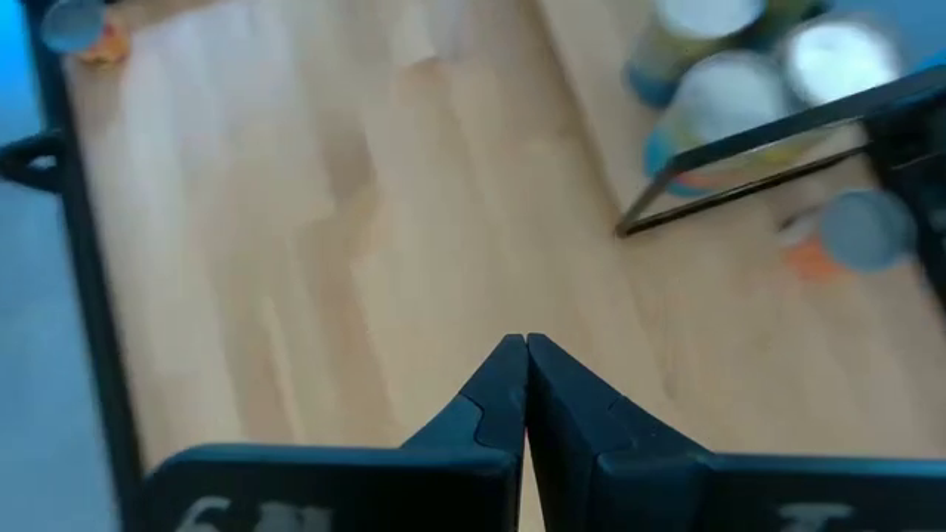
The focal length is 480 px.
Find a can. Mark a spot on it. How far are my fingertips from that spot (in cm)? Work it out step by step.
Where the fingertips would meet: pixel (521, 354), depth ~ 11.0 cm
Can: pixel (852, 235), depth ~ 35.9 cm
Forward = object depth - fingertip depth = 35.9 - 11.0 = 24.9 cm
Right of the fingertips ~ 27.4 cm
Down from the fingertips ~ -4.6 cm
Total distance = sqrt(forward**2 + right**2 + down**2) = sqrt(24.9**2 + 27.4**2 + (-4.6)**2) = 37.3 cm
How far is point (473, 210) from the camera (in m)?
0.448
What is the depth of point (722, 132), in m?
0.295
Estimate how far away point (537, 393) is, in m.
0.086
